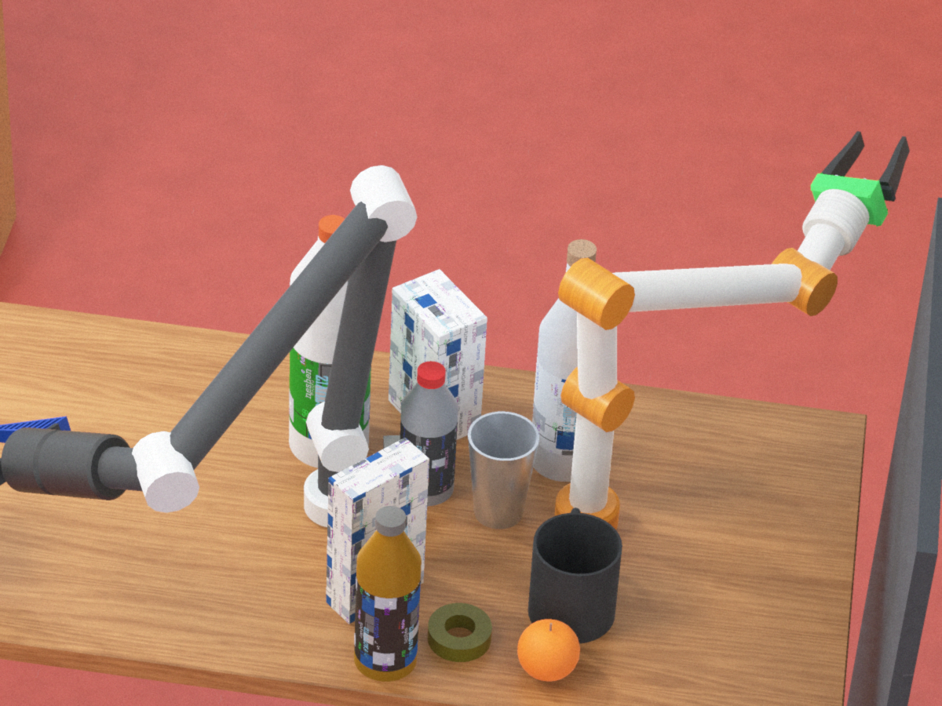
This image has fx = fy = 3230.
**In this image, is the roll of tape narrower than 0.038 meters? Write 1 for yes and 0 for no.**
0

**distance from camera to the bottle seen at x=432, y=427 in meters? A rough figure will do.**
3.4

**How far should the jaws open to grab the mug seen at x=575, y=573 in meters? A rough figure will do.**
0.1

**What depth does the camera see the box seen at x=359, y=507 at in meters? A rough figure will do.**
3.2

